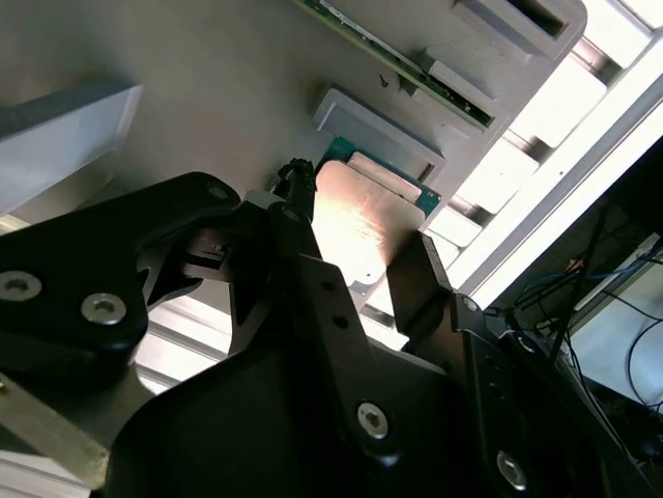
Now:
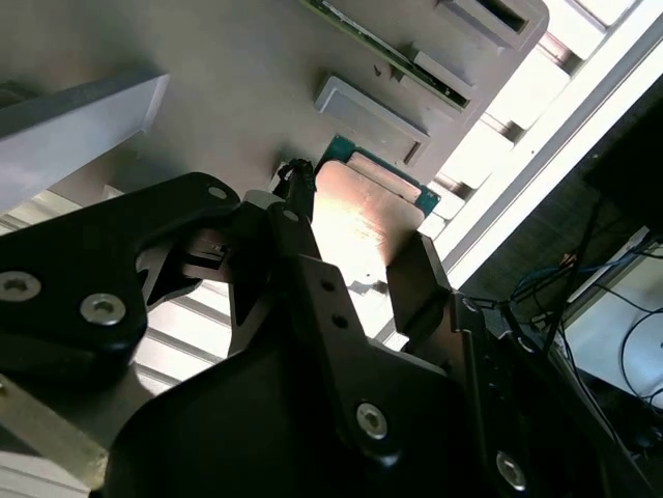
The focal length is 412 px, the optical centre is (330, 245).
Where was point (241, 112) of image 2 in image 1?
[227, 129]
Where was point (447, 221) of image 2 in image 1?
[460, 249]
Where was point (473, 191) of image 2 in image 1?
[492, 216]
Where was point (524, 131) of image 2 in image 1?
[552, 149]
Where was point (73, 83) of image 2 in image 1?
[31, 95]
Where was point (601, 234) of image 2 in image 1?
[608, 240]
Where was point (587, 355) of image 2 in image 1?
[593, 362]
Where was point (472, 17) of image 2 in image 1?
[499, 19]
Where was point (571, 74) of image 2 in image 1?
[608, 84]
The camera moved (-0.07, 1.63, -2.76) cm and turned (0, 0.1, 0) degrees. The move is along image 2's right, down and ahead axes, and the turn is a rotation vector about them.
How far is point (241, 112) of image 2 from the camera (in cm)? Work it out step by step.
In image 1: (227, 129)
Lens distortion: small
Without the rotation = (227, 129) rotated by (0, -0.1, 0) degrees = (226, 129)
Disparity in y = 129 - 112 = 17 px
Pixels from centre = 129 - 245 = -116 px
Depth = (focal length × move down - pixels from centre × move ahead) / disparity = (412 × 1.63 - (-116) × (-2.76)) / 17 = (671.56 - 320.16) / 17 = 351.4 / 17 = 20.7 cm
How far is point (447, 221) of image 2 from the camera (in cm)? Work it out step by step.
In image 1: (460, 249)
Lens distortion: small
Without the rotation = (460, 249) rotated by (0, -0.1, 0) degrees = (459, 249)
Disparity in y = 249 - 221 = 28 px
Pixels from centre = 249 - 245 = 4 px
Depth = (focal length × move down - pixels from centre × move ahead) / disparity = (412 × 1.63 - 4 × (-2.76)) / 28 = (671.56 - (-11.04)) / 28 = 682.6 / 28 = 24.4 cm
